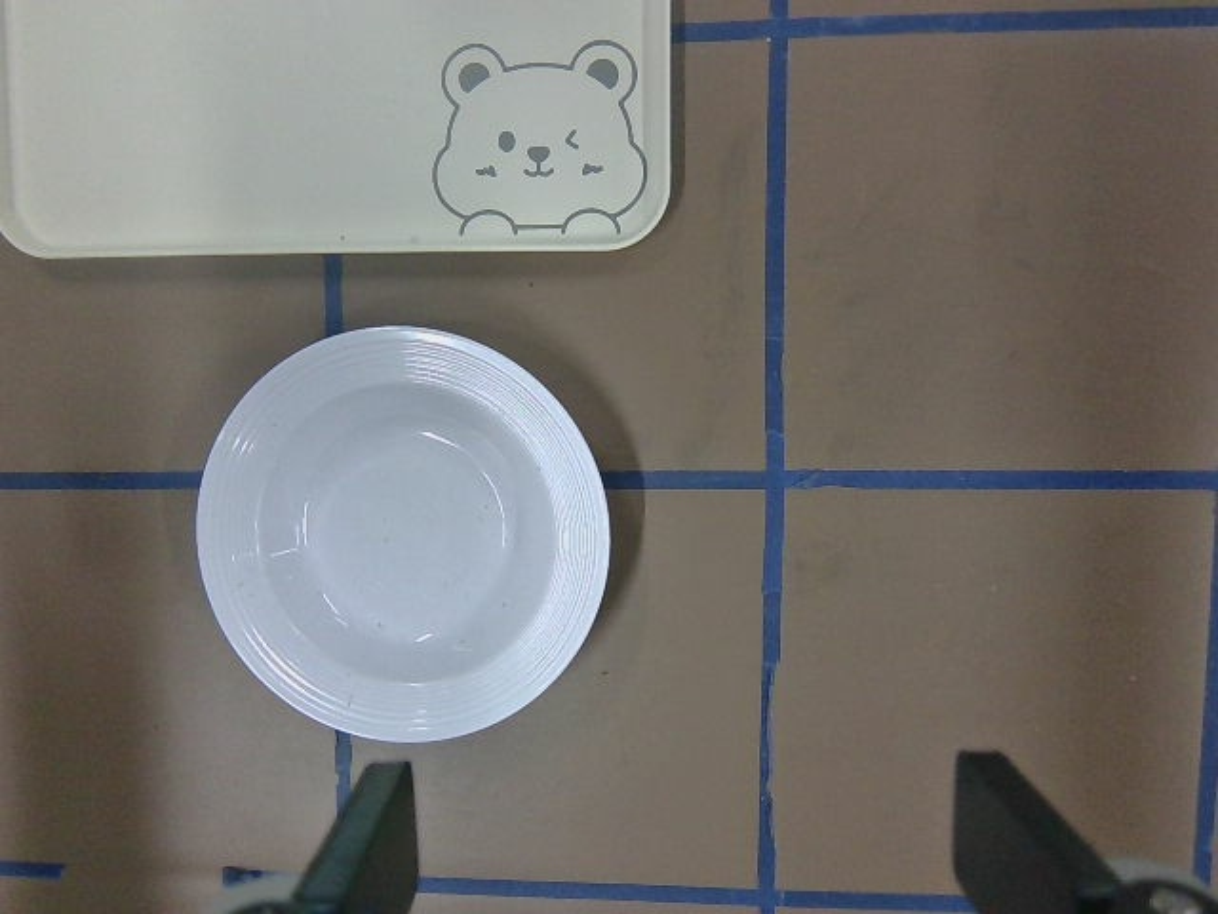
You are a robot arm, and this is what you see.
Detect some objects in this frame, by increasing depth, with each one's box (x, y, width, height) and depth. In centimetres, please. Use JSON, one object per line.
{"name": "white plastic tray", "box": [0, 0, 670, 257], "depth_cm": 49.0}
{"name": "white plate", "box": [196, 328, 413, 415], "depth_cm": 49.5}

